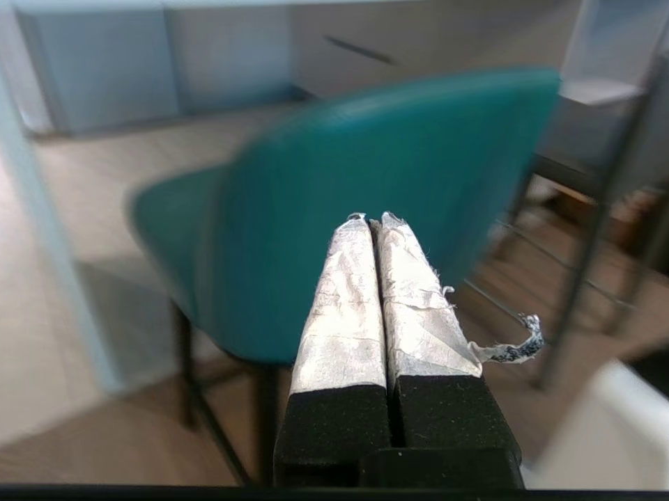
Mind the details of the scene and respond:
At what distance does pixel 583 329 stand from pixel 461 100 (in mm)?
1244

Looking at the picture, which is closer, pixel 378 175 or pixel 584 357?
pixel 378 175

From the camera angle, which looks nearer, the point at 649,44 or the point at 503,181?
the point at 503,181

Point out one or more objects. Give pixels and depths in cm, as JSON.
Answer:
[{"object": "teal stool", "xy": [373, 181], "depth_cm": 35.0}]

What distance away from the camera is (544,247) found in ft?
5.535

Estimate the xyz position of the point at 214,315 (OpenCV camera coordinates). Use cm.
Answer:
(-12.1, 6.6, 45.5)

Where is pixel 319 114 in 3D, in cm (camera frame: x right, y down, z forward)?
(-1.0, -8.9, 29.8)

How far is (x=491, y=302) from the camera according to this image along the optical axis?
1438 millimetres

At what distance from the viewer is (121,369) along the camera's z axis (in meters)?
1.125

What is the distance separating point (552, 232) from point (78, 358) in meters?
1.685

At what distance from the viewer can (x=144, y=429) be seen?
101.4cm

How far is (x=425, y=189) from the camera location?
392 millimetres

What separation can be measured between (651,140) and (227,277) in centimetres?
79.8

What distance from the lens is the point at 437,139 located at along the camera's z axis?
358mm

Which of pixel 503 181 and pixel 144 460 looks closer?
pixel 503 181

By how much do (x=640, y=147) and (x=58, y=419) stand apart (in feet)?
4.338

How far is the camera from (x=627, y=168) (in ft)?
2.663

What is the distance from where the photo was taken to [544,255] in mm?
1642
